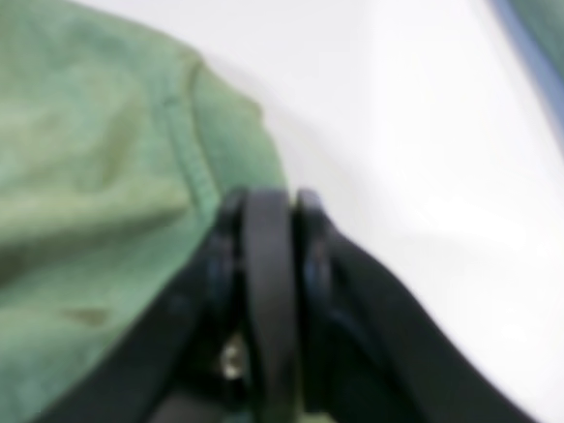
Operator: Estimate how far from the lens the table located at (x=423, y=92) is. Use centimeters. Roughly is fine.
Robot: 17 cm
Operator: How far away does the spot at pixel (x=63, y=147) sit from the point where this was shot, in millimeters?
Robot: 144 mm
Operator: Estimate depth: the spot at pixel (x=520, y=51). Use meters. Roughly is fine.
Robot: 0.18 m
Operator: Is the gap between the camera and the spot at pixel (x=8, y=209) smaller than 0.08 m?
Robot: no
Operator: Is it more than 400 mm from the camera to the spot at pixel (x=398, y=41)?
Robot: no
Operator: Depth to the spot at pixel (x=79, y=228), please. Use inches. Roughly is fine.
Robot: 5 in
